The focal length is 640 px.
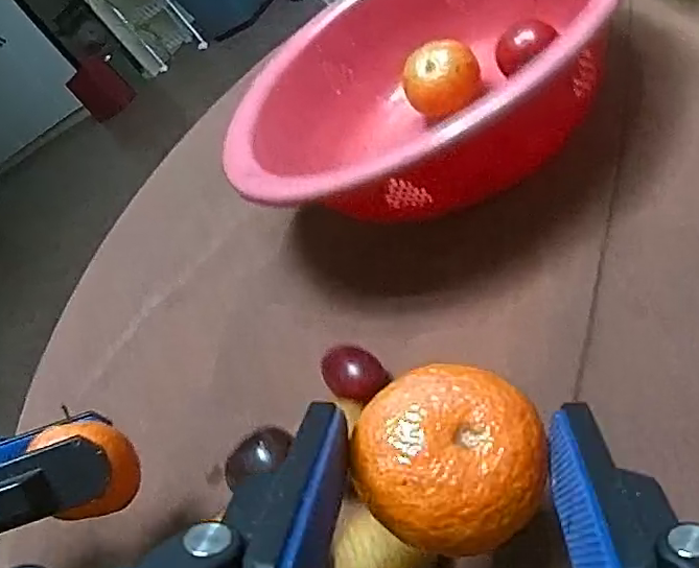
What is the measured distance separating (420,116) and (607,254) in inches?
5.36

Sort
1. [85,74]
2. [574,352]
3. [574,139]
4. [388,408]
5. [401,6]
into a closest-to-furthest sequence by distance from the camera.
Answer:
[388,408] → [574,352] → [574,139] → [401,6] → [85,74]

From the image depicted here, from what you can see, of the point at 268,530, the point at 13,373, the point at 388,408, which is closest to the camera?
the point at 268,530

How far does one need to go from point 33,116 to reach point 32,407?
381.6cm

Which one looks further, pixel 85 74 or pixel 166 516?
pixel 85 74

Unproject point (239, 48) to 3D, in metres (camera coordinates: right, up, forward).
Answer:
(-0.445, 0.901, 2.369)

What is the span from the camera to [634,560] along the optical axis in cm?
7.2

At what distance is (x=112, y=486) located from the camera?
0.18m

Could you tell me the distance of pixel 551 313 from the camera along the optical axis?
0.609ft

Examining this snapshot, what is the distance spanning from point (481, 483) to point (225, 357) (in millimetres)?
188

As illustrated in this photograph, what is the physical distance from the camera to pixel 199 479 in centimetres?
24.1

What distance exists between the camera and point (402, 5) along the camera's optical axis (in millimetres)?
308

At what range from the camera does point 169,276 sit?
36.8 cm

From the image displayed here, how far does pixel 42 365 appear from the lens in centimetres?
41.2

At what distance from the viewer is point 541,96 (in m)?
0.18

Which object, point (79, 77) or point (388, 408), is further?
point (79, 77)

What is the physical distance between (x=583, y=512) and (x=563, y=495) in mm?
13

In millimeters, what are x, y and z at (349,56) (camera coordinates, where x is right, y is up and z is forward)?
(-2, 115, 315)

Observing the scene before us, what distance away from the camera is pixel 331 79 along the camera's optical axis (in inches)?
12.32

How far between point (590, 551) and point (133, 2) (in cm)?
306.7

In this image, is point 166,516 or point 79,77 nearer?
point 166,516

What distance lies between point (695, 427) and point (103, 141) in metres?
3.00

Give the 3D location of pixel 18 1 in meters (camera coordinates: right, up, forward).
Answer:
(-1.800, 1.436, 2.853)
